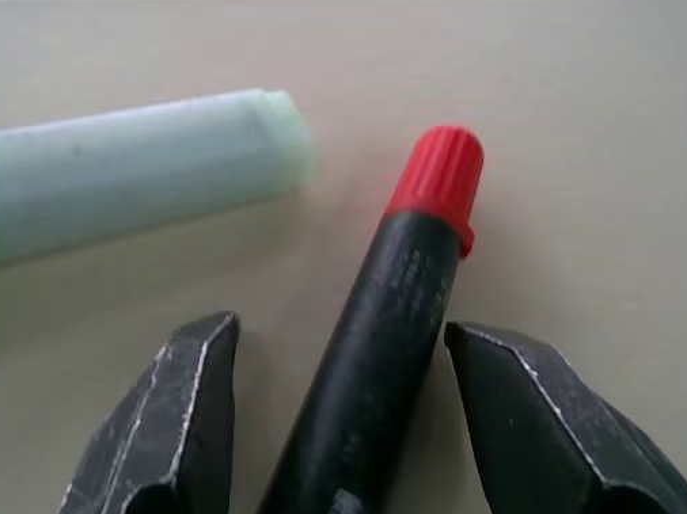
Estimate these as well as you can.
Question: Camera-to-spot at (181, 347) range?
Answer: 7.6 centimetres

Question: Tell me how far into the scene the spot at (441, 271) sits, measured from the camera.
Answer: 10.1 centimetres

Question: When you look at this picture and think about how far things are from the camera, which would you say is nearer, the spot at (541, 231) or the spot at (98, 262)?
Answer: The spot at (98, 262)

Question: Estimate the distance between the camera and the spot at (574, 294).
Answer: 12.4 centimetres

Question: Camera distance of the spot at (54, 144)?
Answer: 10.2 centimetres

